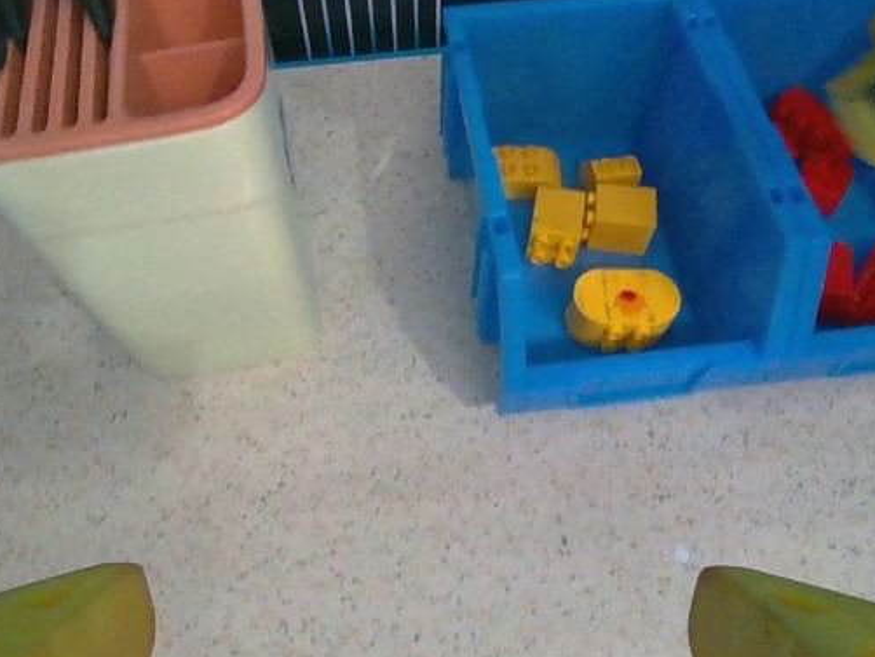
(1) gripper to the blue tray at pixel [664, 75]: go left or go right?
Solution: right
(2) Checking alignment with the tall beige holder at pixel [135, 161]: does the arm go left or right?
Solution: left
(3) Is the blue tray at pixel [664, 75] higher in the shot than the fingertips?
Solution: yes
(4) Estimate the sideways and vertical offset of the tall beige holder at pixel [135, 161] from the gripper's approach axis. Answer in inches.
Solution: left 4.3, then up 0.8
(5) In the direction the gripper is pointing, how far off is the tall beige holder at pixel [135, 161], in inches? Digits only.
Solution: 7.7
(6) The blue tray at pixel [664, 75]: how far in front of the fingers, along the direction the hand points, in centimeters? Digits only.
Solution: 39.3
